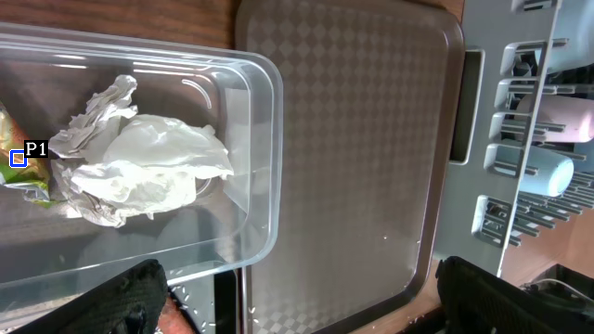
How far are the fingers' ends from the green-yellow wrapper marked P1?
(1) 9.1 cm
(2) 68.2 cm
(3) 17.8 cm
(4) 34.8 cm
(3) 17.8 cm
